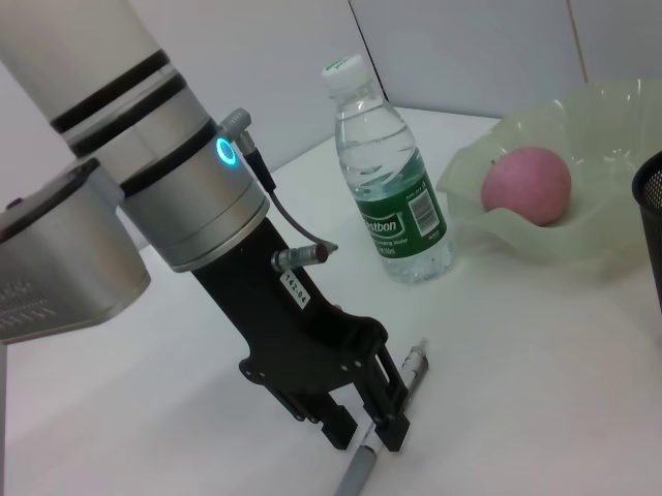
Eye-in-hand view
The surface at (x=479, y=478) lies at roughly 328 millimeters from the camera.
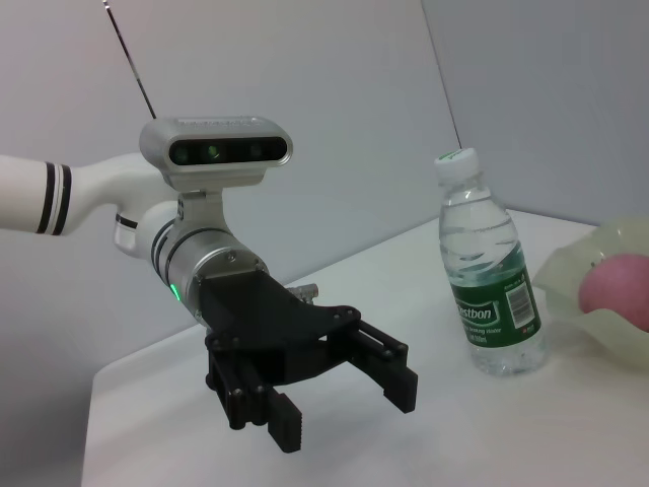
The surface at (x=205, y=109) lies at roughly 803 millimeters from the camera.
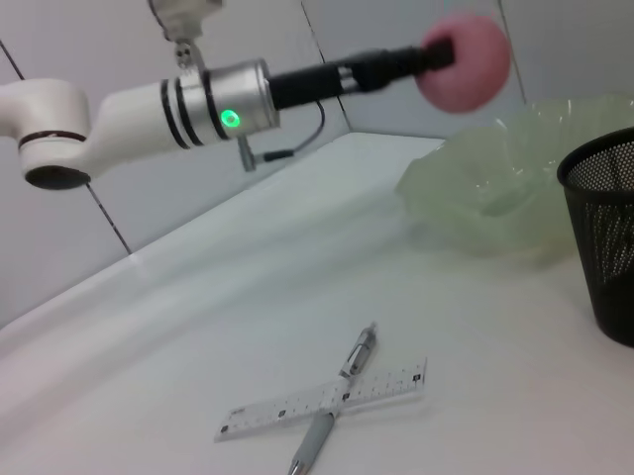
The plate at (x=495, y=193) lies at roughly 578 millimeters from the camera.
